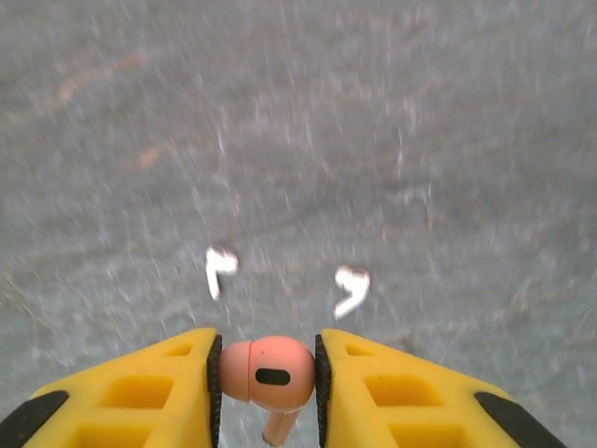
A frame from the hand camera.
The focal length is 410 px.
Operator: What's the spacing between the jaw tips and the pink earbud at (271, 375)? I need it in millimeters. Digits only.
Robot: 8
